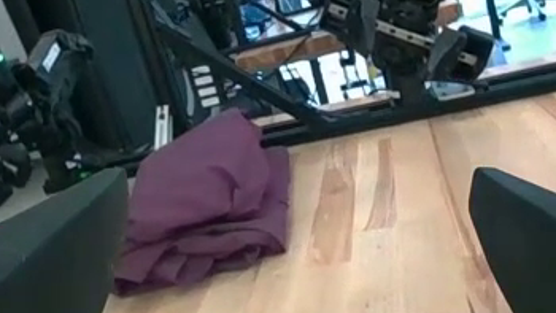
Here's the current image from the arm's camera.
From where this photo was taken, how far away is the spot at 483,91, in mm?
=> 719 mm
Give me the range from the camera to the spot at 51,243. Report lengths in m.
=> 0.07 m
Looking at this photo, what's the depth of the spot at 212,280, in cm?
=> 50 cm
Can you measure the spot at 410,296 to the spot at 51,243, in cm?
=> 37 cm
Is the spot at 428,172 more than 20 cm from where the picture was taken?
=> yes
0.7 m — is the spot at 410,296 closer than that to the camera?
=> yes
